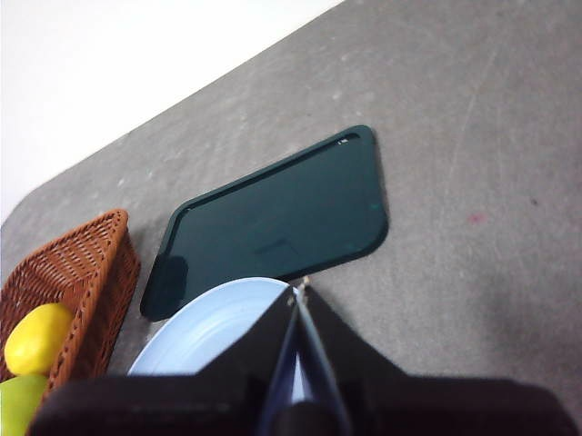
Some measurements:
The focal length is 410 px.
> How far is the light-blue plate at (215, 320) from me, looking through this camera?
35.2 cm
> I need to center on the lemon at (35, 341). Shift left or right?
left
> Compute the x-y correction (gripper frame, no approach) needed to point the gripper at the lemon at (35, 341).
24.1 cm to the left, then 17.0 cm down
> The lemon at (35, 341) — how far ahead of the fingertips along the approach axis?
20.5 cm
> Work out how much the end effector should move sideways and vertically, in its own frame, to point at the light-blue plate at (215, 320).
7.2 cm to the left, then 13.8 cm down
